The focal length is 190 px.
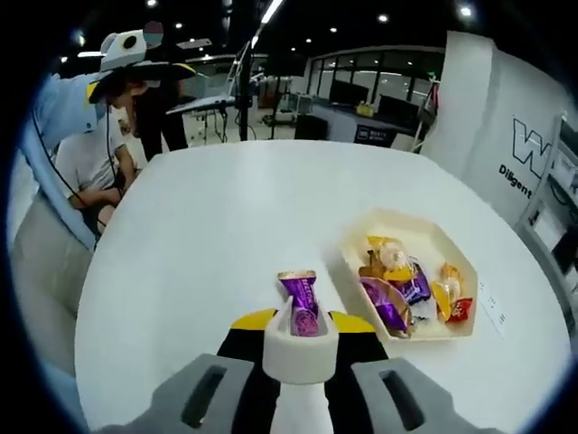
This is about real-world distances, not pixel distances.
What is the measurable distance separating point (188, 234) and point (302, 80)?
19.434ft

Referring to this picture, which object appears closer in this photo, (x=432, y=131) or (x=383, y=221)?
(x=383, y=221)

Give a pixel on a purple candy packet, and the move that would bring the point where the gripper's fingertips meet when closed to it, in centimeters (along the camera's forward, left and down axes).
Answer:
[301, 303], offset (3.3, 1.0, 1.4)

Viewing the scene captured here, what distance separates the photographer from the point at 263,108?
4.08 m

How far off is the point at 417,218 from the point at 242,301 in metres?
0.28

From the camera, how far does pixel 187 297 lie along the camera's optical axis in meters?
0.16

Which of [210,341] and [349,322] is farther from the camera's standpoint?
[210,341]

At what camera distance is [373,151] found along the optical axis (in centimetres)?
63.1

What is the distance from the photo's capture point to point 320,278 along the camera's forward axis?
205 millimetres

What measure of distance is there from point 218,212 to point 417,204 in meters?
0.40

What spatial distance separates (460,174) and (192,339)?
2.53m

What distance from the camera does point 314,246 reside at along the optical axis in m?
0.24

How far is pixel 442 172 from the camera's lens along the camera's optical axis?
2.213ft

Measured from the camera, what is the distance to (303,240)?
0.25 m

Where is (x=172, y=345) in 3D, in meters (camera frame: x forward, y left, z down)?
(0.120, 0.117, 0.111)

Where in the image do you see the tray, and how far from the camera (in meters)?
[406,221], 0.269 meters

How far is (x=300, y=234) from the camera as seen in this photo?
0.836 ft

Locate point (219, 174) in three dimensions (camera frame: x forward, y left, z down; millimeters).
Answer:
(364, 168, -107)

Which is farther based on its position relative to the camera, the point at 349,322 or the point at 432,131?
the point at 432,131
